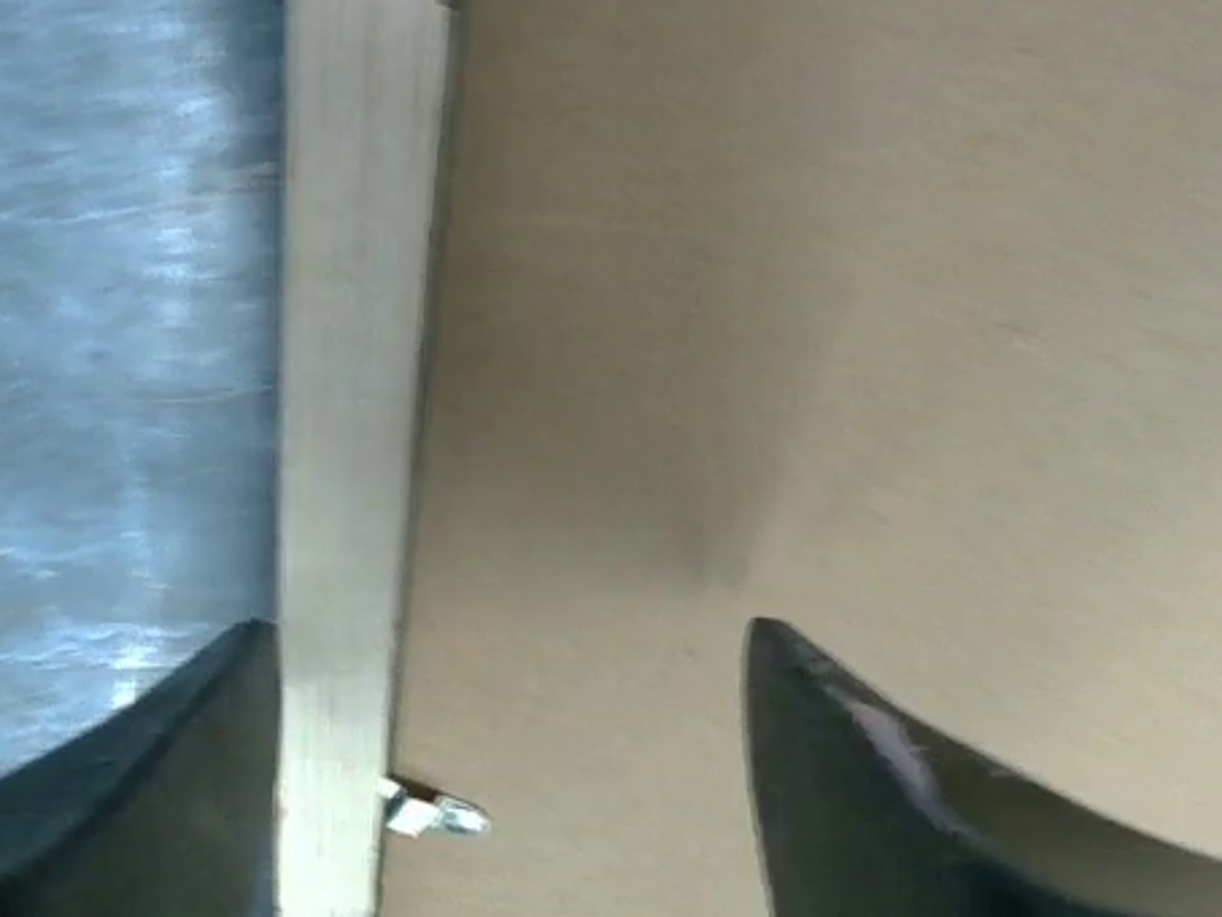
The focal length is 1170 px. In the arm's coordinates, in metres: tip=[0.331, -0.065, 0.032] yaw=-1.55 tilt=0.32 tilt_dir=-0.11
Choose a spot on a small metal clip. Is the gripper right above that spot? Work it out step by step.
Small metal clip: at (419, 807)
Spot straight below the gripper: (508, 564)
Gap right in the image: about -0.015 m
Gap up in the image: about -0.051 m
Image right, in the arm's axes = (cos(yaw), sin(yaw)) = (cos(-1.55), sin(-1.55)) = (0.021, -1.000)
Image up, in the arm's axes = (-sin(yaw), cos(yaw)) = (1.000, 0.021)
Move = gap right * image right + gap up * image up = -0.015 * (0.021, -1.000) + (-0.051) * (1.000, 0.021) = (-0.051, 0.014) m
New position = tip + move = (0.331, -0.065) + (-0.051, 0.014) = (0.280, -0.051) m
Length of the move = sqrt((-0.051)^2 + 0.014^2) = 0.053 m
Lined up (within 0.02 m)? 0.053 >= 0.02, so no
